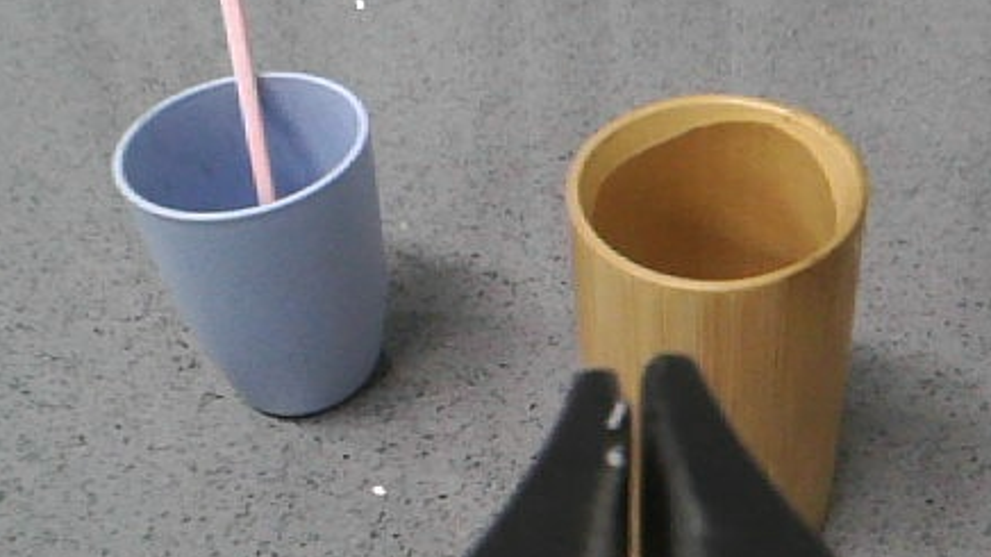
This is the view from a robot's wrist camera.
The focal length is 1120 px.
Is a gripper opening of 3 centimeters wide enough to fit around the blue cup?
No
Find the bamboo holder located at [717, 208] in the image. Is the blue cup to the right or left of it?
Left
